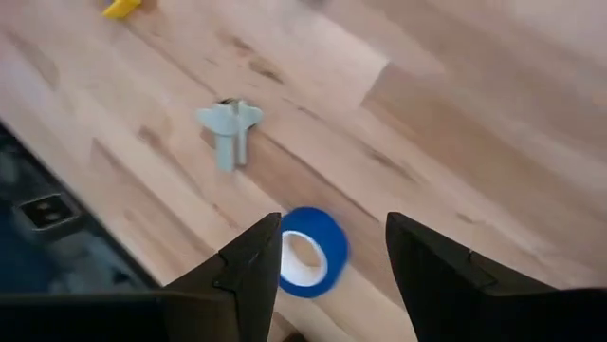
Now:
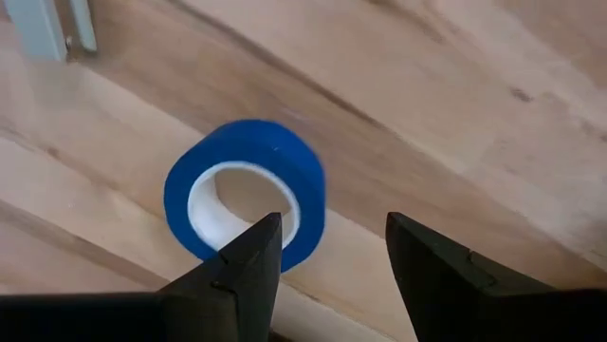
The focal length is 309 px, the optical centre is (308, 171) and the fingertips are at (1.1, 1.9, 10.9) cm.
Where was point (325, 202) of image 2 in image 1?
[346, 262]
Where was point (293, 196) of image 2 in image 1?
[324, 254]
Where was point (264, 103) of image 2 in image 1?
[320, 201]
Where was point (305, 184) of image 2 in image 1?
[332, 248]
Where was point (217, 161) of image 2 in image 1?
[288, 229]
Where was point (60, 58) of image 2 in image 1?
[230, 171]
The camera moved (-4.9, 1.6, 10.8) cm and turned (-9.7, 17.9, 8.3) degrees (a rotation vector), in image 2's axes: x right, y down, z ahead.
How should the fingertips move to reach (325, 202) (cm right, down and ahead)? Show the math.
Same point in image 1: (346, 262)
Lens distortion: small
Corrected for the turn = (346, 262) rotated by (9.7, -17.9, -8.3) degrees = (258, 208)
Parallax in x = 258 − 325 = -67 px
Pixels from centre = 258 − 308 = -50 px
Depth = (focal length × move right − pixels from centre × move ahead) ÷ parallax = (309 × (-4.9) − (-50) × 10.8) ÷ (-67) = (-1514.1 − (-540)) ÷ (-67) = -974.1 ÷ (-67) = 14.5 cm
Right of the camera = (x − centre x) × depth ÷ focal length = (325 − 308) × 14.5 ÷ 309 = 0.8 cm
Down from the camera = (y − centre y) × depth ÷ focal length = (202 − 171) × 14.5 ÷ 309 = 1.5 cm
From the fingertips = (right, down, depth) − fingertips = (0.8, 1.5, 14.5) − (1.1, 1.9, 10.9) = (-0.3, -0.4, 3.6) cm
Between the fingers? no
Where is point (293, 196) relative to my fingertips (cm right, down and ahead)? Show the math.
Same point in image 1: (324, 254)
Lens distortion: small
Corrected for the turn = (324, 254) rotated by (9.7, -17.9, -8.3) degrees = (235, 205)
Parallax in x = 235 − 293 = -58 px
Pixels from centre = 235 − 308 = -73 px
Depth = (focal length × move right − pixels from centre × move ahead) ÷ parallax = (309 × (-4.9) − (-73) × 10.8) ÷ (-58) = (-1514.1 − (-788.4)) ÷ (-58) = -725.7 ÷ (-58) = 12.5 cm
Right of the camera = (x − centre x) × depth ÷ focal length = (293 − 308) × 12.5 ÷ 309 = -0.6 cm
Down from the camera = (y − centre y) × depth ÷ focal length = (196 − 171) × 12.5 ÷ 309 = 1.0 cm
From the fingertips = (right, down, depth) − fingertips = (-0.6, 1.0, 12.5) − (1.1, 1.9, 10.9) = (-1.7, -0.9, 1.6) cm
Between the fingers? no
